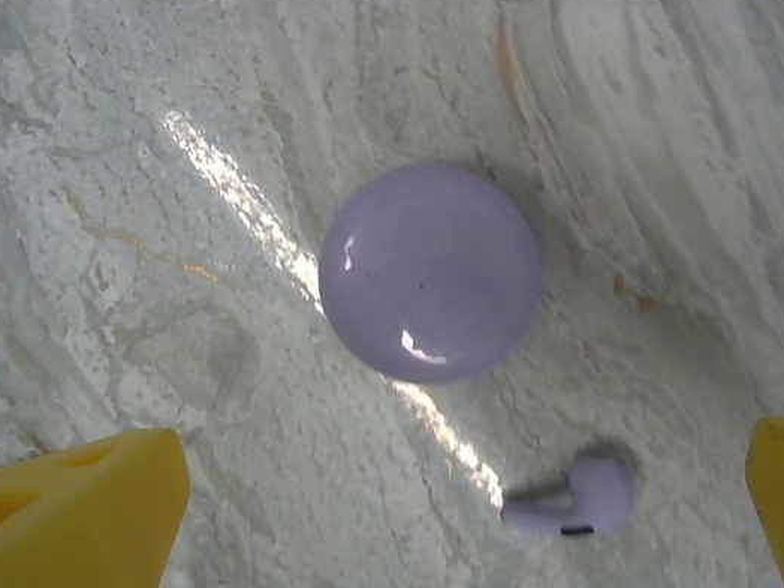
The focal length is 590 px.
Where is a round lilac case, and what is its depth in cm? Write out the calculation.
Location: (430, 271)
Opposite edges: (351, 196), (508, 352)
Apparent size = √((508 − 351)² + (352 − 196)²) = 221 px
Real size ≈ 4.9 cm
Distance = focal length × real size / apparent size = 590 × 4.9 / 221 = 13.1 cm
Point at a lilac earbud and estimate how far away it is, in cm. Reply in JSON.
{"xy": [606, 495], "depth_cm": 13.6}
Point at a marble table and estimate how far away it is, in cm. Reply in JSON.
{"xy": [757, 95], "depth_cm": 12.9}
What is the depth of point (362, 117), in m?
0.139
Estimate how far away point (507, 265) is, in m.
0.128
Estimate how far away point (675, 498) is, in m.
0.144
